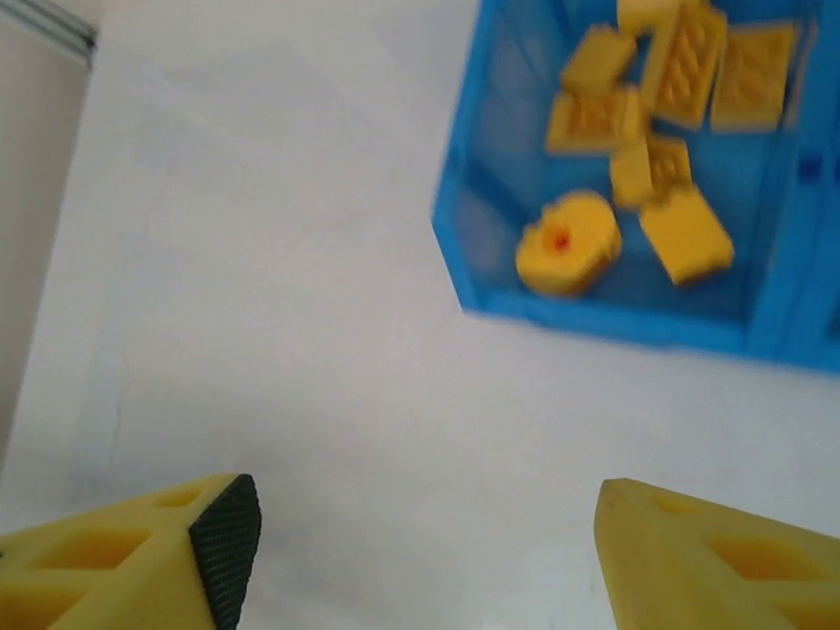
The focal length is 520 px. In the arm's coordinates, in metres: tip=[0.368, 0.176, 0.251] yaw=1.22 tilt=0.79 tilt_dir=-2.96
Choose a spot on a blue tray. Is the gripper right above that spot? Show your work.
Blue tray: pixel (751, 184)
Spot straight below the gripper: (605, 443)
Gap right in the picture: about 0.087 m
Gap up in the picture: about 0.141 m
Picture right, in the arm's axes = (cos(yaw), sin(yaw)) = (cos(1.22), sin(1.22)) = (0.344, 0.939)
Picture up, in the arm's axes = (-sin(yaw), cos(yaw)) = (-0.939, 0.344)
Move = gap right * picture right + gap up * picture up = 0.087 * (0.344, 0.939) + 0.141 * (-0.939, 0.344) = (-0.102, 0.130) m
Target = tip + move = (0.368, 0.176) + (-0.102, 0.130) = (0.266, 0.306) m
Length of the move = sqrt((-0.102)^2 + 0.130^2) = 0.165 m
Lined up (within 0.02 m)? 0.165 >= 0.02, so no
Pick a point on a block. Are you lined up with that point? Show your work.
Block: pixel (689, 40)
Spot straight below the gripper: (605, 443)
Gap right in the picture: about 0.063 m
Gap up in the picture: about 0.223 m
Picture right, in the arm's axes = (cos(yaw), sin(yaw)) = (cos(1.22), sin(1.22)) = (0.344, 0.939)
Picture up, in the arm's axes = (-sin(yaw), cos(yaw)) = (-0.939, 0.344)
Move = gap right * picture right + gap up * picture up = 0.063 * (0.344, 0.939) + 0.223 * (-0.939, 0.344) = (-0.188, 0.136) m
Target = tip + move = (0.368, 0.176) + (-0.188, 0.136) = (0.180, 0.312) m
Length of the move = sqrt((-0.188)^2 + 0.136^2) = 0.232 m
Lined up (within 0.02 m)? 0.232 >= 0.02, so no
